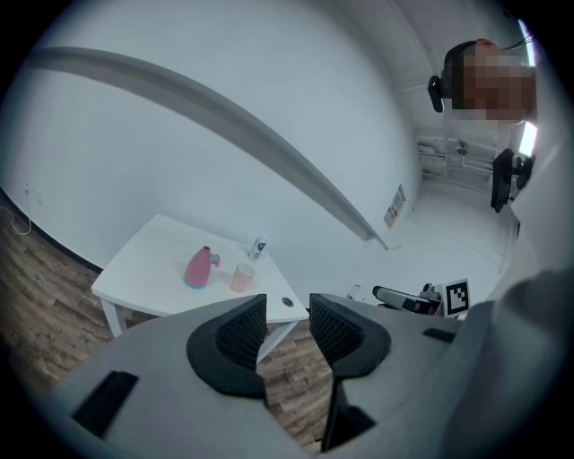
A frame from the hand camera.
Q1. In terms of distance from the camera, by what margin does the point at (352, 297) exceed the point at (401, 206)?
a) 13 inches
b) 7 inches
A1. a) 13 inches

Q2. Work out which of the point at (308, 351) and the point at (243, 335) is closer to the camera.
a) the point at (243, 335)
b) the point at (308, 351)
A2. a) the point at (243, 335)

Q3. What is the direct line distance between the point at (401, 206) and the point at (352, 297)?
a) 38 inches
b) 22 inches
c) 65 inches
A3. c) 65 inches

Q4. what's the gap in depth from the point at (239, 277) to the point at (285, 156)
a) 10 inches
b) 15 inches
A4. b) 15 inches

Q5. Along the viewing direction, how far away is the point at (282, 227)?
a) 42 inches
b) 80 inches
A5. a) 42 inches

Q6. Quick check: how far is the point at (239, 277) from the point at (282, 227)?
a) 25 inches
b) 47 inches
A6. a) 25 inches

